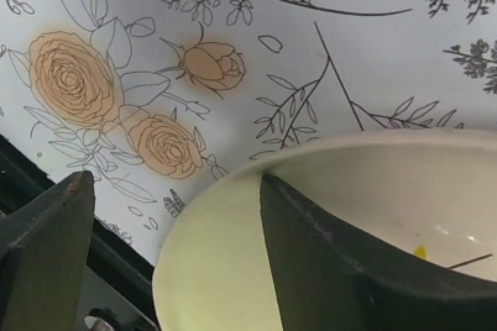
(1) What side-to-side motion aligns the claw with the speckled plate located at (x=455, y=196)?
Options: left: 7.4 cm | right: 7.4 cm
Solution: right: 7.4 cm
